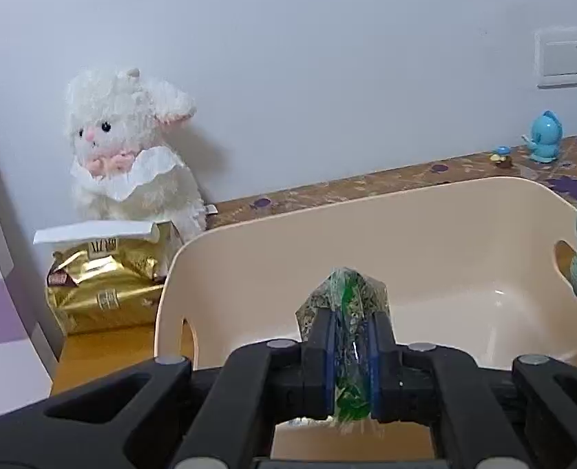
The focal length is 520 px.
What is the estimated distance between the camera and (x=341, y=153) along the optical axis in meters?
0.698

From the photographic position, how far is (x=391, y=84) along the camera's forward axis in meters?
0.657

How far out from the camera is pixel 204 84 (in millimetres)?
626

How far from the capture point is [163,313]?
0.324m

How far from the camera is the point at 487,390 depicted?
0.267 feet

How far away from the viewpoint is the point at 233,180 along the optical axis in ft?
2.292

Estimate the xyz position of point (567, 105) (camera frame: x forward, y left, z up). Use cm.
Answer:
(70.1, -43.3, 19.9)

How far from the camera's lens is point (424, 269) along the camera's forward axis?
438mm

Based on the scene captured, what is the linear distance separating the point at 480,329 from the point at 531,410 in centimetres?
36.5

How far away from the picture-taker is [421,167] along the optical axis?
710 mm

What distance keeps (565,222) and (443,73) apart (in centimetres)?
37.1

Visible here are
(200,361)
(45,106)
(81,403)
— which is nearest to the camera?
(81,403)

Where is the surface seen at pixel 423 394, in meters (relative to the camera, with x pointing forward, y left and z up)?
(0.092, -0.025, -0.031)

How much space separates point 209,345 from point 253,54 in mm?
378

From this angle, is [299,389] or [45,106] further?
[45,106]

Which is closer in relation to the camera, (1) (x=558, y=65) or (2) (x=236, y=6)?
(2) (x=236, y=6)

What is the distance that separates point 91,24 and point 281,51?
245 mm

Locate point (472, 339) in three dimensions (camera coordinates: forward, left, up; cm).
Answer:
(40.9, -15.3, -9.1)

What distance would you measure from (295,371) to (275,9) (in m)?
0.571

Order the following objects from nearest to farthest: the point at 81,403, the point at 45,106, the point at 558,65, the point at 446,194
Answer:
the point at 81,403 < the point at 446,194 < the point at 45,106 < the point at 558,65

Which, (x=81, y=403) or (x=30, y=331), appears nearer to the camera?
(x=81, y=403)

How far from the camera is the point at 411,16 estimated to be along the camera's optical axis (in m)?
0.611

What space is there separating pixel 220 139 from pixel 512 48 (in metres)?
0.430
